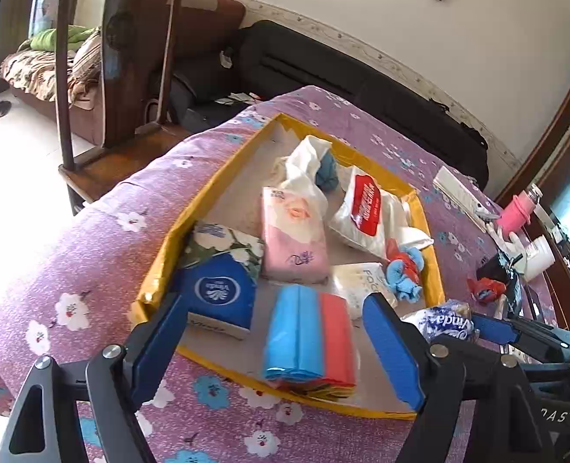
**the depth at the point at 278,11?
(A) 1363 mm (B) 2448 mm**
(A) 1363 mm

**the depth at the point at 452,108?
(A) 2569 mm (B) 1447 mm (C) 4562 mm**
(B) 1447 mm

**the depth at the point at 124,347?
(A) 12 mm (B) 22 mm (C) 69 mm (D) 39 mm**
(C) 69 mm

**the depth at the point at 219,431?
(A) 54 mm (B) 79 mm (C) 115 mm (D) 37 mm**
(C) 115 mm

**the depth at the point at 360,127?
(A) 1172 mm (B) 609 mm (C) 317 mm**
(B) 609 mm

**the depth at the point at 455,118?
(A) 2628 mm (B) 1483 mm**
(B) 1483 mm

